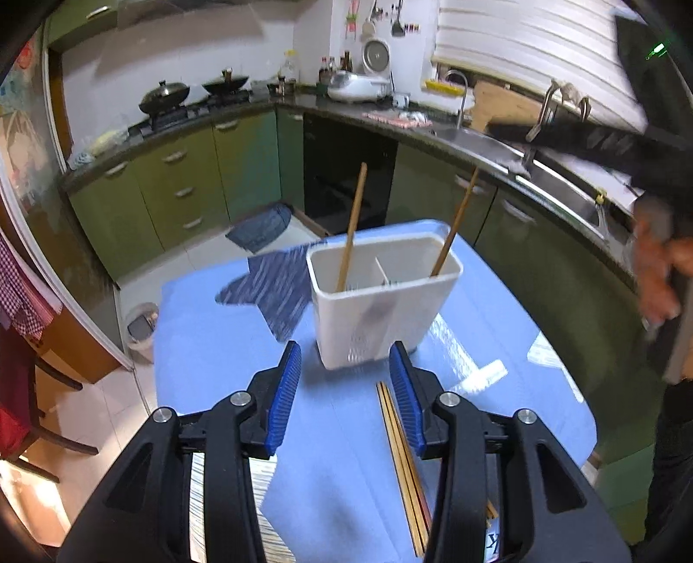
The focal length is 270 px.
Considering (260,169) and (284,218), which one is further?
(284,218)

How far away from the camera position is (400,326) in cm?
28.3

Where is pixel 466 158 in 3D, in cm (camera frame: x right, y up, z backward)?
(38.9, 39.8, -71.6)

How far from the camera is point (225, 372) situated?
31.8 cm

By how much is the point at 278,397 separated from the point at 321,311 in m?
0.147

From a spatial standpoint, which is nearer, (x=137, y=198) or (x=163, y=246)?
(x=137, y=198)

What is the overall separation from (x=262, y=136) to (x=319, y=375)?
4.940 ft

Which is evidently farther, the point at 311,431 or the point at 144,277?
the point at 144,277

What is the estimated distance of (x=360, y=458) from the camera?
10.11 inches

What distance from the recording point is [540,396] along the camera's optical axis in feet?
0.988

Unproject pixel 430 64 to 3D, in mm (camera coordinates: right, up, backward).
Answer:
(482, 1223, -1051)

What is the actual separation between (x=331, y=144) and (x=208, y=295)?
1012mm

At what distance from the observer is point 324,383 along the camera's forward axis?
0.320m

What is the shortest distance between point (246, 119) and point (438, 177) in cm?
110.7

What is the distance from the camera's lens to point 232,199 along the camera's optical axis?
1.521m

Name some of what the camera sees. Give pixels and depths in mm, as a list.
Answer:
- small bin (140, 325): 950 mm
- white two-compartment utensil holder (383, 312): 248 mm
- blue table (208, 346): 341 mm
- dark striped cloth (268, 286): 422 mm

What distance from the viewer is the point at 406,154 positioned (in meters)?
0.876

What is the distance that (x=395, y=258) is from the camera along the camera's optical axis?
0.283 m
